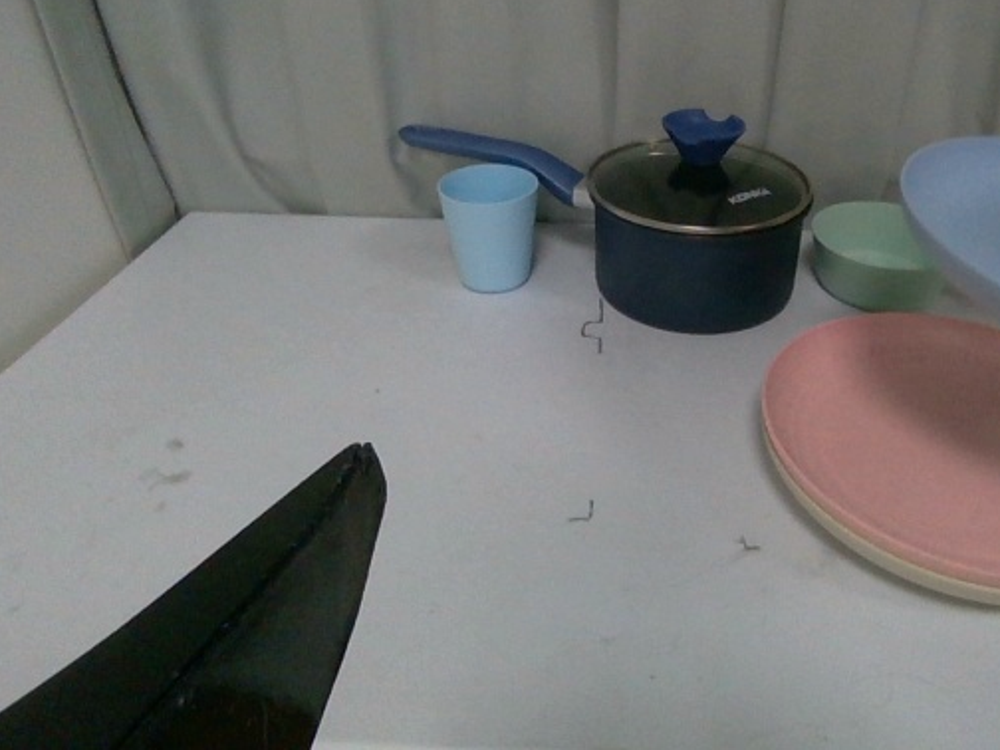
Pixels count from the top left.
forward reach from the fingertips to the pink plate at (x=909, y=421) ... 30 centimeters.
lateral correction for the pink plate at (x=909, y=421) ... Right.
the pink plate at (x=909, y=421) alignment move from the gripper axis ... Right 17 centimeters / down 25 centimeters.
